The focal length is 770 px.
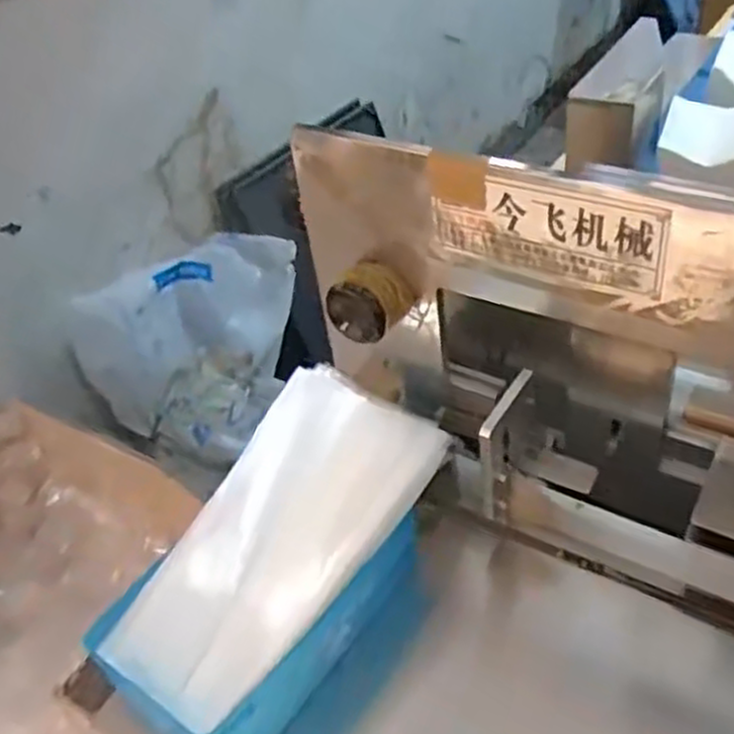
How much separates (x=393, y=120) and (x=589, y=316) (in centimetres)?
160.0

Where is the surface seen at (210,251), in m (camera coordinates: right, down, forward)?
(-0.286, -0.214, 1.438)

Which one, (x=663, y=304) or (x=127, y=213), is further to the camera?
(x=127, y=213)

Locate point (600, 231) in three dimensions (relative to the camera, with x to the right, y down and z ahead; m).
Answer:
(0.132, -0.076, 0.422)

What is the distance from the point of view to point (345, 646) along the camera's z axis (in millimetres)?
545

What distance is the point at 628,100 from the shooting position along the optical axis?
83.2 cm

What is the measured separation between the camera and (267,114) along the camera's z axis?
1.697 metres

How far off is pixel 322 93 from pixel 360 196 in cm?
136.2

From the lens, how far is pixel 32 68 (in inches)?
49.92

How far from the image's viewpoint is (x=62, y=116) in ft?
4.439

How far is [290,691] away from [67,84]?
1178 millimetres

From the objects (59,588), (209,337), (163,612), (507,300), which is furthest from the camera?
(209,337)

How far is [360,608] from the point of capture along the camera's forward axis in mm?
540

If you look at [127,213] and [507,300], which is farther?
[127,213]

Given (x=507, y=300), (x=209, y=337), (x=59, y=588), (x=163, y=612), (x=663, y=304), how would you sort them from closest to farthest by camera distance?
(x=663, y=304) < (x=163, y=612) < (x=507, y=300) < (x=59, y=588) < (x=209, y=337)

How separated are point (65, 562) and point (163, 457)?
539 mm

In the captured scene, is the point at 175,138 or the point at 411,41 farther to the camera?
the point at 411,41

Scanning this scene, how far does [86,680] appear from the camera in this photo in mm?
539

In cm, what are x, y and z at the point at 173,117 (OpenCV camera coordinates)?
(-37.9, -49.4, 153.0)

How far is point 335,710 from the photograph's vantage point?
22.16 inches

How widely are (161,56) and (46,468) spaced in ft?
2.968

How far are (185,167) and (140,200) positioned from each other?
0.374 feet

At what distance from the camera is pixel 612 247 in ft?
1.393
